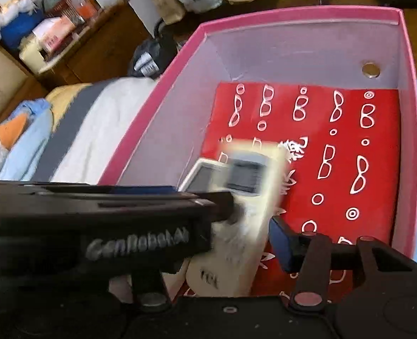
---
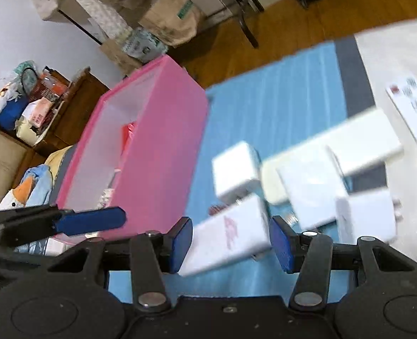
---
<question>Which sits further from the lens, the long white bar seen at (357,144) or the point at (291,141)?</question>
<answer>point at (291,141)</answer>
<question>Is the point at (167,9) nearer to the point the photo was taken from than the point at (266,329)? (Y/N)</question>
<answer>N</answer>
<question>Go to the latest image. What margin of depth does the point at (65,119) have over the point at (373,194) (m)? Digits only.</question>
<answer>0.922</answer>
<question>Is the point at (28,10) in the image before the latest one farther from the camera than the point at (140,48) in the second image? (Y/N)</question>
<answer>N</answer>
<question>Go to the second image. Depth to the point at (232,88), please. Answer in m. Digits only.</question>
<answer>0.408</answer>
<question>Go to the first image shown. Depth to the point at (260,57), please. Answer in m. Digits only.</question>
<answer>0.263</answer>
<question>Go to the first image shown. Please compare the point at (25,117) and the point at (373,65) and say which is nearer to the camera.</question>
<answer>point at (373,65)</answer>
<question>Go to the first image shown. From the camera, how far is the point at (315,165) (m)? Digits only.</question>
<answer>0.205</answer>
